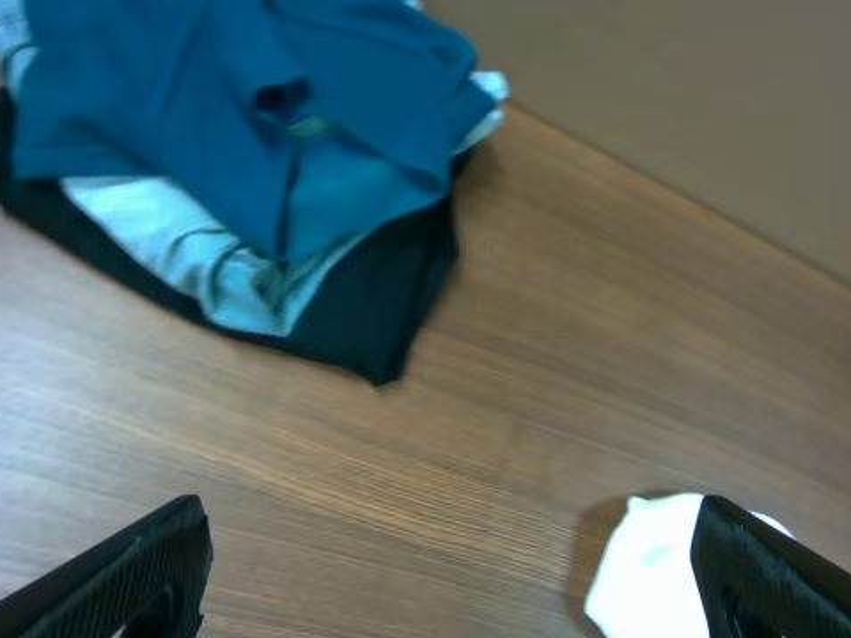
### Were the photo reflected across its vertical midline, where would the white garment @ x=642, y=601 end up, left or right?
Left

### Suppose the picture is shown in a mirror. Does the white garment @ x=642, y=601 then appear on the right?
No

